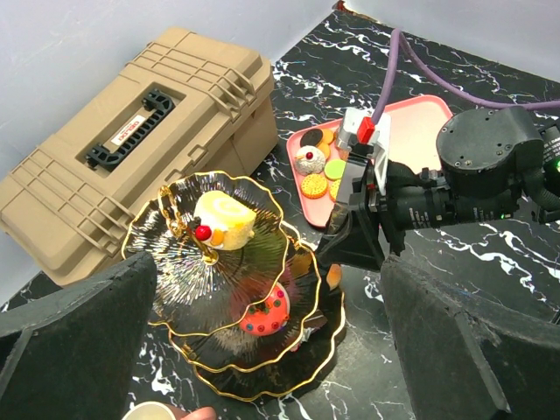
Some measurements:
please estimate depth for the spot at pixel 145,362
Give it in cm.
58.2
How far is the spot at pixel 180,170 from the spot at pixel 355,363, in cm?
36.2
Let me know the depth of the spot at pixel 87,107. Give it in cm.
59.0
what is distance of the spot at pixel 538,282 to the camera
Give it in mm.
530
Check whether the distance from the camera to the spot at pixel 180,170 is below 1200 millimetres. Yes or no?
yes
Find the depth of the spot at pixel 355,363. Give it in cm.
52.3
